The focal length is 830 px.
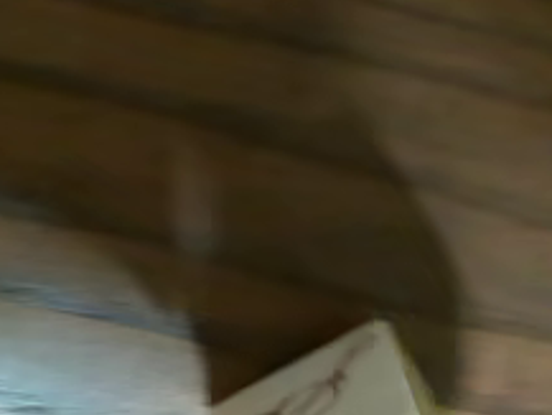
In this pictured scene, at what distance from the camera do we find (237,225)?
11.7 centimetres

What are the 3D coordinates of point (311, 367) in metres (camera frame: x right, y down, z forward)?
(0.005, 0.024, 0.122)

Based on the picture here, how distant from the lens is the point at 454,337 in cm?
13.1

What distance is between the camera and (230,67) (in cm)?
11.1

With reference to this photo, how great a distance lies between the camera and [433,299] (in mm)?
128

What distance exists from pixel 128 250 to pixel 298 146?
2.8 centimetres

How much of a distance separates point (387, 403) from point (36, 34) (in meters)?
0.065

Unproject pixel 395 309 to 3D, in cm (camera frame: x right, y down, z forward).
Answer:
(1.8, 1.6, 12.7)

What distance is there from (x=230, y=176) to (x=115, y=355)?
0.100 feet

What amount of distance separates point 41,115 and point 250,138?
2.8 cm

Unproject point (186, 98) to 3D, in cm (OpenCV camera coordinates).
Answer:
(-1.2, -1.4, 11.0)

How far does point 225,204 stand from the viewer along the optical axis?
0.379 ft

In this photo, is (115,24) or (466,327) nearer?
(115,24)

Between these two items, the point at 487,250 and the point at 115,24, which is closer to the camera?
the point at 115,24

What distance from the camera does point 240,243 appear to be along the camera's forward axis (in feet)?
0.385

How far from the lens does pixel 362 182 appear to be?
0.394 feet

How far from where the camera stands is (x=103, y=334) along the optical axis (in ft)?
0.378

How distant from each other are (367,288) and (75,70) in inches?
2.08

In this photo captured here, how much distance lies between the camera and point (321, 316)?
124 mm

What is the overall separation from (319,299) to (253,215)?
17mm

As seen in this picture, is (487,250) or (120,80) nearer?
(120,80)
